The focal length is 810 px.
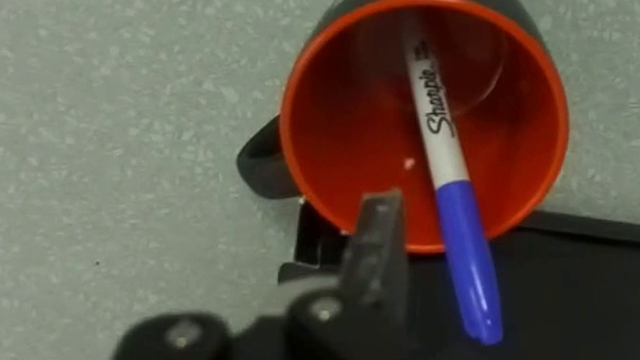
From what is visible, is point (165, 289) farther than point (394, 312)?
Yes

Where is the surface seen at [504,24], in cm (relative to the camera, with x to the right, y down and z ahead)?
(4.9, -4.1, 21.0)

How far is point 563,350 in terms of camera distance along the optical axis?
1.158 feet

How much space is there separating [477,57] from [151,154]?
14.9 cm

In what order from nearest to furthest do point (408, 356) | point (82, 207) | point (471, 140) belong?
point (408, 356), point (471, 140), point (82, 207)

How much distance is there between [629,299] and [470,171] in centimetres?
11.0

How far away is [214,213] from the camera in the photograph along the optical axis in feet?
1.241

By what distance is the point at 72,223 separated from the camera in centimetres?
39.0

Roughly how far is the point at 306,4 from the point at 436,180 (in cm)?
10.2

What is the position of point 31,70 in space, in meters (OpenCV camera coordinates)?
(-0.115, -0.045, 0.353)

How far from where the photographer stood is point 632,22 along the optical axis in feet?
1.006

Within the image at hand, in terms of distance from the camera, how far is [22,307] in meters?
0.420

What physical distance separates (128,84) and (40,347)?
15.6 cm

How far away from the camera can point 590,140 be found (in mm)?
335

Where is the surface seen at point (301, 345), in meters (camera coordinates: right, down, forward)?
(-0.002, 0.022, 0.113)

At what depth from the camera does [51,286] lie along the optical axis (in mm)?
411

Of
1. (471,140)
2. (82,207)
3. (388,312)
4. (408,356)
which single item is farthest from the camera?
(82,207)

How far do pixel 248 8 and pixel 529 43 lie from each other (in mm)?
144

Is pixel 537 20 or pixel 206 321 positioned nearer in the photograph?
pixel 206 321

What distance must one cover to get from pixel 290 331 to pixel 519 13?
5.80 inches

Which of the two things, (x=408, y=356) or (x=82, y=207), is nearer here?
(x=408, y=356)

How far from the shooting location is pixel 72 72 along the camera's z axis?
0.351 meters

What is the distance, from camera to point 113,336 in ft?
1.388
